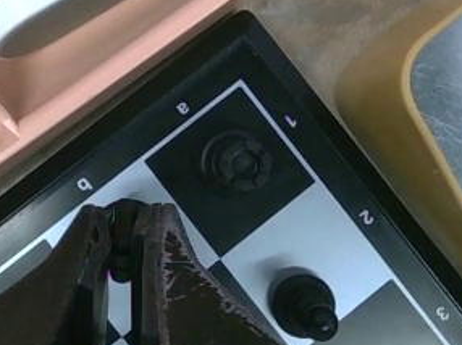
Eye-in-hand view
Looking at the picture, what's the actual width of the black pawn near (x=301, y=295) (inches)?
Approx. 0.6 inches.

